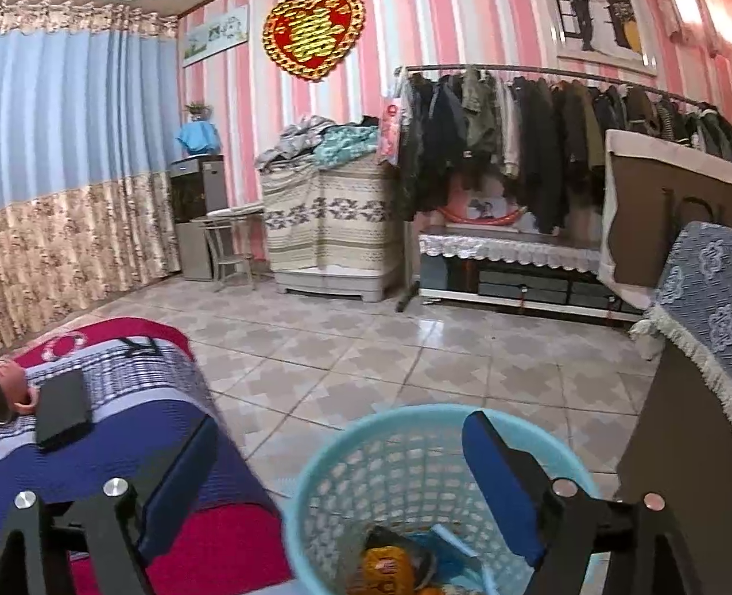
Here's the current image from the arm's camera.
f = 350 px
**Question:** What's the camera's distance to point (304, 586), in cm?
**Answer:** 16.4 cm

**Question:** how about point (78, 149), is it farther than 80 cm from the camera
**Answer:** Yep

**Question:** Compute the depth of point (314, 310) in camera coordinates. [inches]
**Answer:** 77.4 in

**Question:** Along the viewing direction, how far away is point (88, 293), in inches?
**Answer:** 82.0 in

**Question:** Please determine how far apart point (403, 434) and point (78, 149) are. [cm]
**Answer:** 285.9 cm

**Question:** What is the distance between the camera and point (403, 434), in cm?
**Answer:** 33.7 cm

